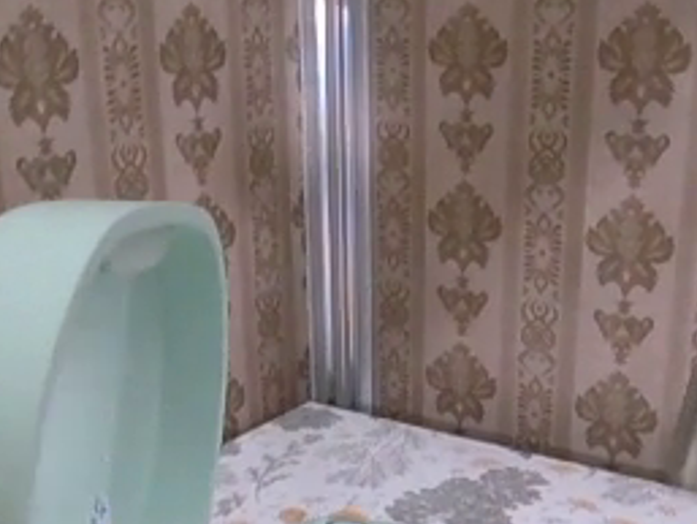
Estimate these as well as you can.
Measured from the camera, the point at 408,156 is 89.5 centimeters away.
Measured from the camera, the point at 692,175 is 76.0 centimeters away.
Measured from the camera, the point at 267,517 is 71.3 centimeters away.
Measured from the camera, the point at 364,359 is 95.4 centimeters away.
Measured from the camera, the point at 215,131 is 82.4 centimeters away.
